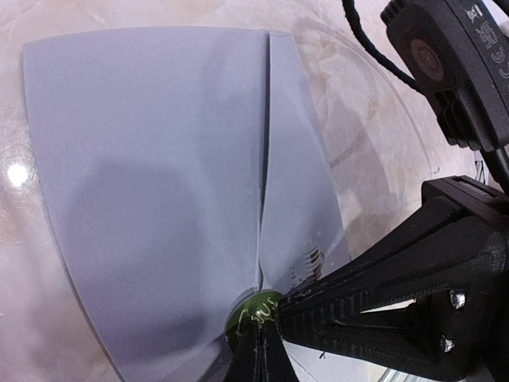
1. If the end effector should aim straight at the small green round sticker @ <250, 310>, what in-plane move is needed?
left by 3 millimeters / up by 7 millimeters
